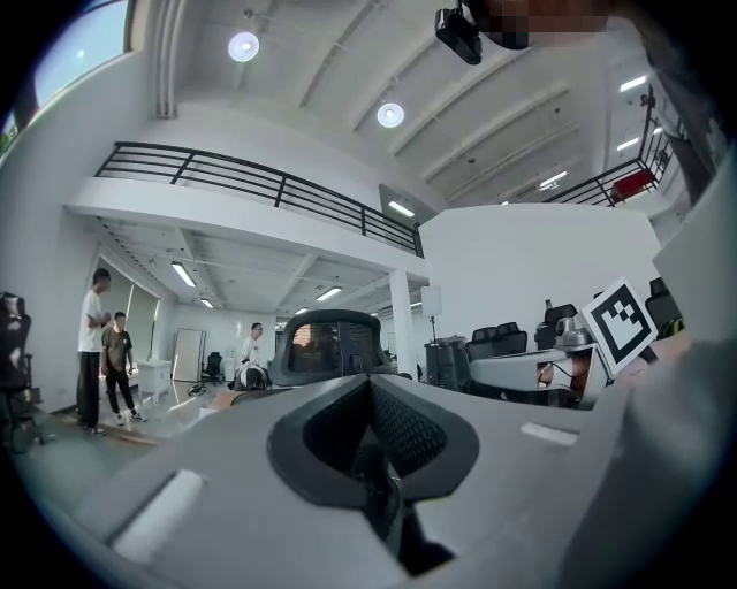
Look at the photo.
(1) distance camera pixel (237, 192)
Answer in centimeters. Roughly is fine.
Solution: 184
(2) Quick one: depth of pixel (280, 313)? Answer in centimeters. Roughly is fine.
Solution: 623
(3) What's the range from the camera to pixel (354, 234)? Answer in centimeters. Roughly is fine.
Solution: 259
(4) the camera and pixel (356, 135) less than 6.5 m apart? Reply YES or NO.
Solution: YES.
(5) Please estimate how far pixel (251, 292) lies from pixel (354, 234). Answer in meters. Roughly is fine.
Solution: 3.32
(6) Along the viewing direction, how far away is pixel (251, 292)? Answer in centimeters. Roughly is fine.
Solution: 408
